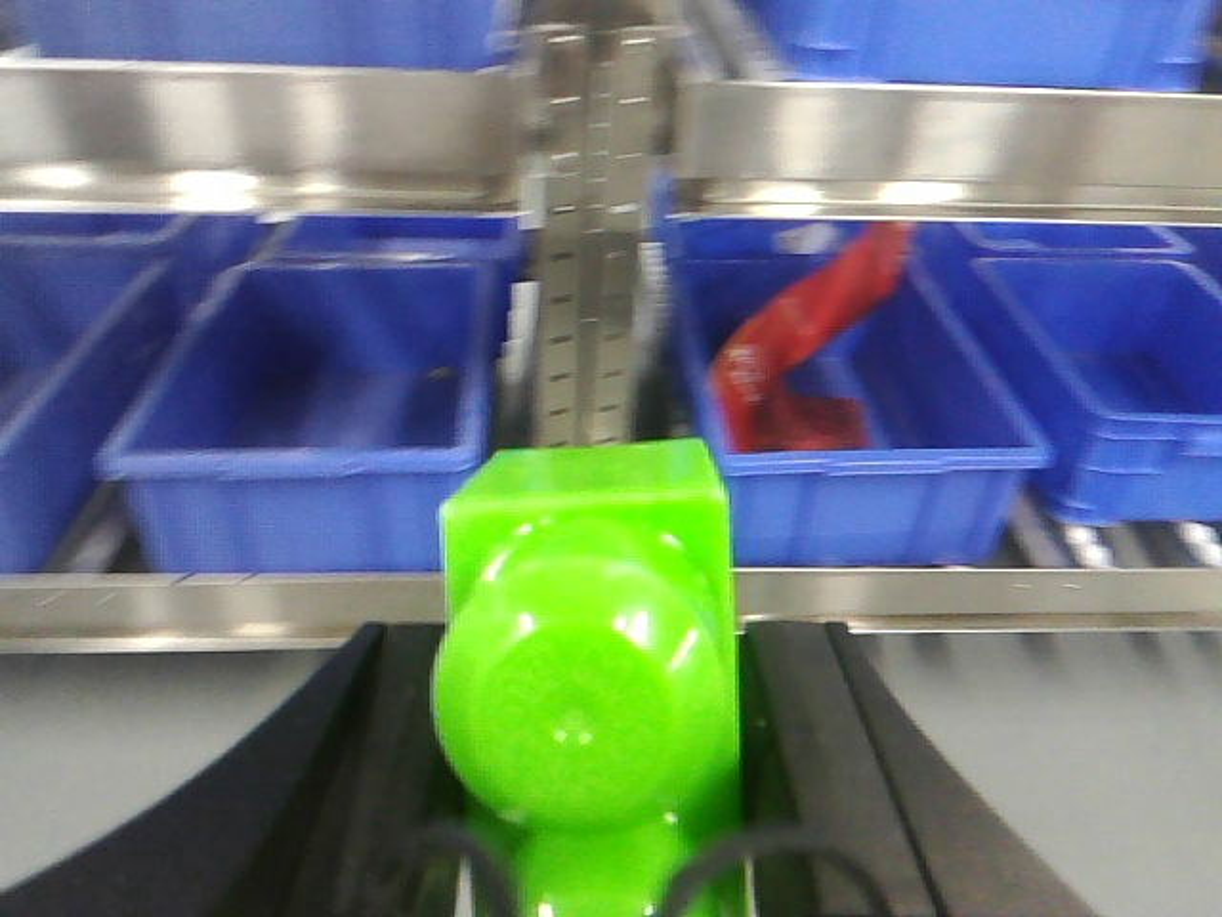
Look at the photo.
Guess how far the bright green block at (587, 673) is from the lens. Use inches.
That's 3.6 in.
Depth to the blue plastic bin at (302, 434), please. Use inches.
Maybe 49.8 in.
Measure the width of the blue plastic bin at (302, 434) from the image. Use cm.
39.1 cm or so.
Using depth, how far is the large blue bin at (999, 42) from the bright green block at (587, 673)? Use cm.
75.1 cm
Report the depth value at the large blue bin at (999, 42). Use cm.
It's roughly 70.7 cm from the lens.
